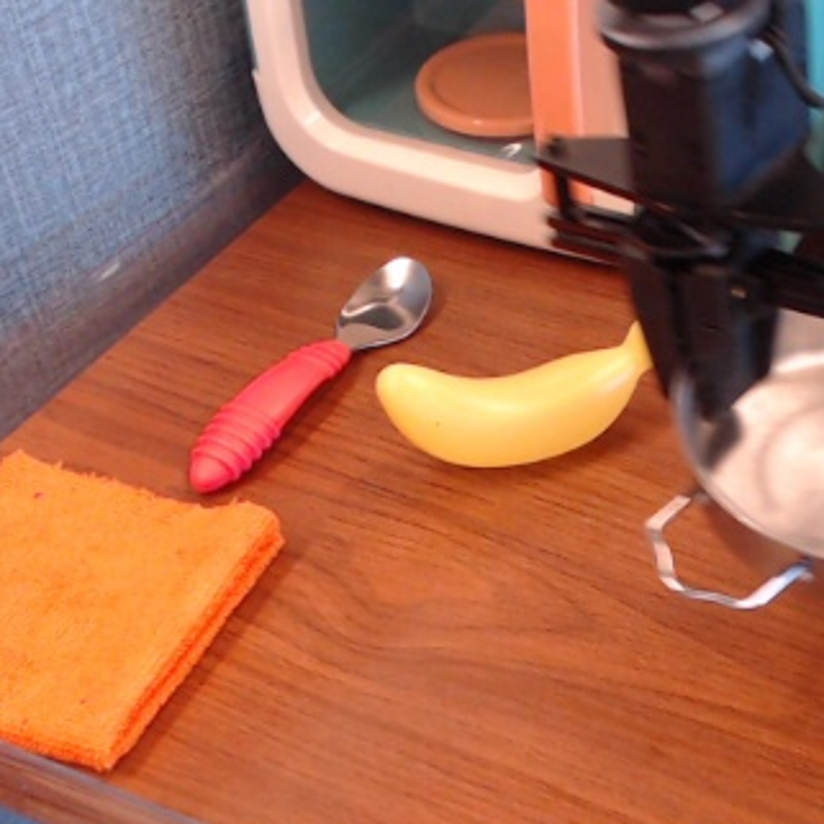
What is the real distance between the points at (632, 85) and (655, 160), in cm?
1.9
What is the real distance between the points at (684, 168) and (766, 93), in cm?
2.7
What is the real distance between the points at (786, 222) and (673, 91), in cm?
4.1
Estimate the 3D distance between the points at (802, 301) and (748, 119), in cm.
4.6
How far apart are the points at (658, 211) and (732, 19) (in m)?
0.054
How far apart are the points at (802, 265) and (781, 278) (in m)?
0.006
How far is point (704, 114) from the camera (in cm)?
36.7
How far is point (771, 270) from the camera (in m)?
0.392
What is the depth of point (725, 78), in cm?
36.5
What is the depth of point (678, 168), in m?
0.382
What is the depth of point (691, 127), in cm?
37.1
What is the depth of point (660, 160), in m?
0.384
